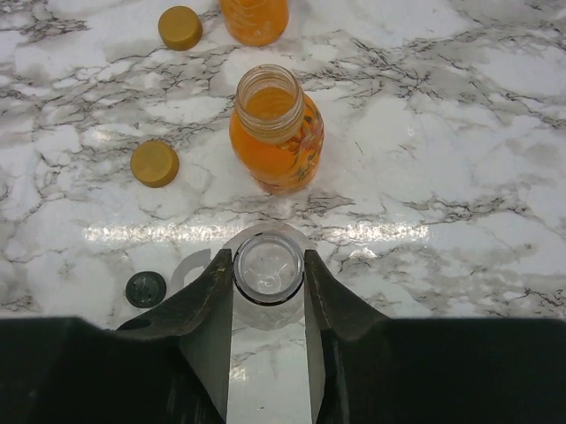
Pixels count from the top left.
[request] quick one: does the black cap at (146,287) move right or left to get to the orange bottle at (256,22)? Format: JSON
[reply] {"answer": "right"}
[request] Toward the orange bottle, does the black cap at (146,287) need to move up or down in the image? Format: JSON
[reply] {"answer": "up"}
